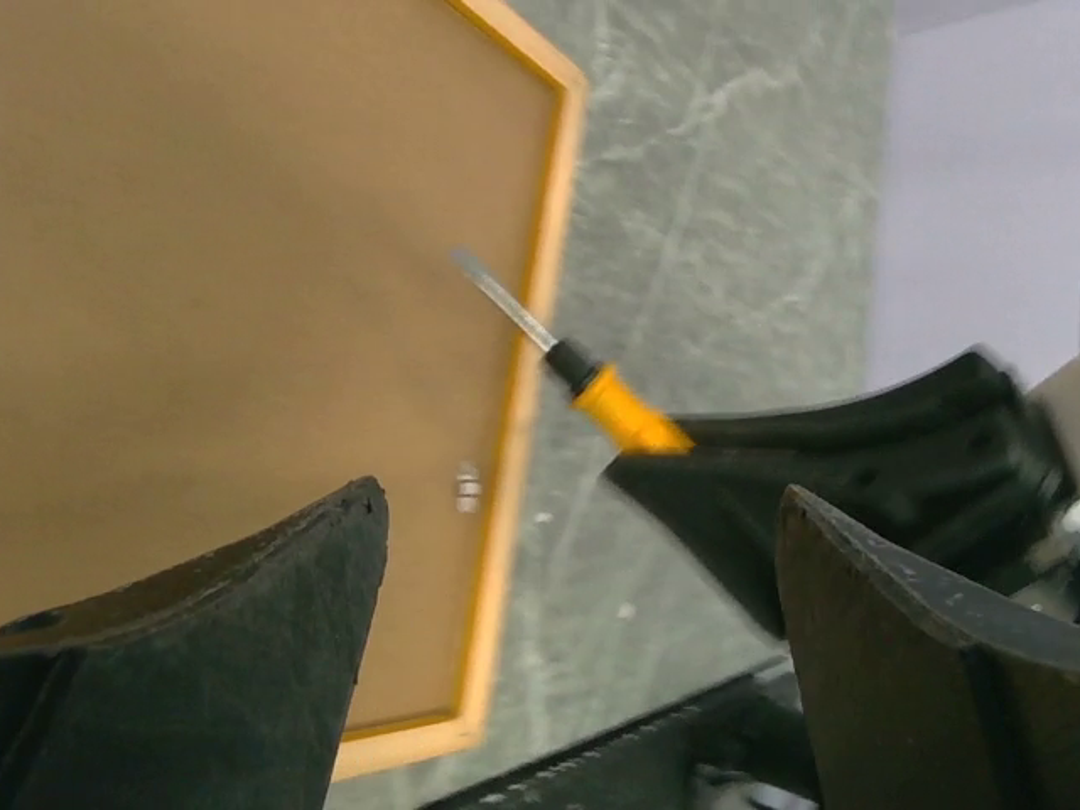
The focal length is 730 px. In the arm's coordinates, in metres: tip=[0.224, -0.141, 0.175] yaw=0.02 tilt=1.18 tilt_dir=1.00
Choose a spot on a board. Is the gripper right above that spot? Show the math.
Board: at (203, 253)
Where the gripper would land: (218, 454)
Error right in the picture ≈ -0.007 m
Error up in the picture ≈ 0.065 m
Picture right, in the arm's axes = (cos(yaw), sin(yaw)) = (cos(0.02), sin(0.02)) = (1.000, 0.020)
Picture up, in the arm's axes = (-sin(yaw), cos(yaw)) = (-0.020, 1.000)
Move = error right × picture right + error up × picture up = -0.007 × (1.000, 0.020) + 0.065 × (-0.020, 1.000) = (-0.008, 0.065) m
New position = tip + move = (0.224, -0.141) + (-0.008, 0.065) = (0.216, -0.076) m
Length of the move = √((-0.008)² + 0.065²) = 0.065 m
Lined up (within 0.02 m)? 0.065 ≥ 0.02, so no
